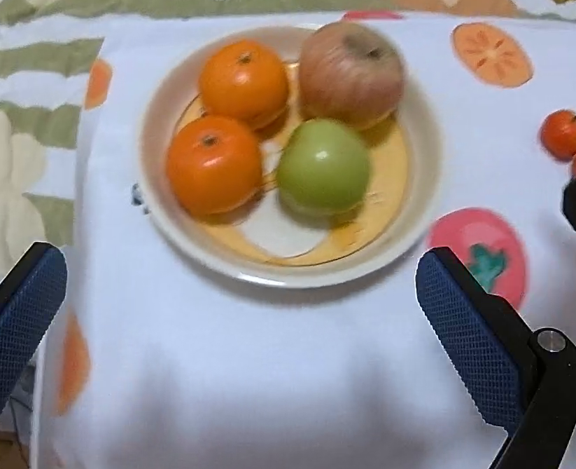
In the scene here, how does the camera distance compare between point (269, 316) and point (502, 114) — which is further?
point (502, 114)

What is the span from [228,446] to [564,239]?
25.8 centimetres

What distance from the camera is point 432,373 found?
23.6cm

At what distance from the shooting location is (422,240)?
268mm

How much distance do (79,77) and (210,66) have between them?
41.0cm

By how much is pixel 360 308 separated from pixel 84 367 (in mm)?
162

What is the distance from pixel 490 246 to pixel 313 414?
0.505ft

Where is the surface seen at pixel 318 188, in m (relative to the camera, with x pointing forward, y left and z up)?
(0.230, -0.016, 0.024)

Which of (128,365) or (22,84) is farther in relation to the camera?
(22,84)

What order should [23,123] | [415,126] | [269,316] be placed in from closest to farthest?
1. [269,316]
2. [415,126]
3. [23,123]

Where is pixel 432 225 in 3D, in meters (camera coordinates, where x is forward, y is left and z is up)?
(0.272, -0.094, 0.003)

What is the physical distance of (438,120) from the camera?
263 mm

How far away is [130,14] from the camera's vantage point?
600 millimetres

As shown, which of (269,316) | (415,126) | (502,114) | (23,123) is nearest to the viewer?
(269,316)

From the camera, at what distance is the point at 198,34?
33.8 centimetres

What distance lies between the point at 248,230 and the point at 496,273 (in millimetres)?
163

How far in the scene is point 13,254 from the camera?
0.471 meters

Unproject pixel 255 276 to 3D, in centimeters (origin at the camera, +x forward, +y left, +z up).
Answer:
(21.8, 1.6, -2.1)

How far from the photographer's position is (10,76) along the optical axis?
0.548m

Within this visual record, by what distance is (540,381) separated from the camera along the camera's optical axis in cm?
6.8

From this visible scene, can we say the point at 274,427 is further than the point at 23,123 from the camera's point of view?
No

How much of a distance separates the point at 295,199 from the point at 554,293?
0.630ft

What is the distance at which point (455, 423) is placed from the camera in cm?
22.4
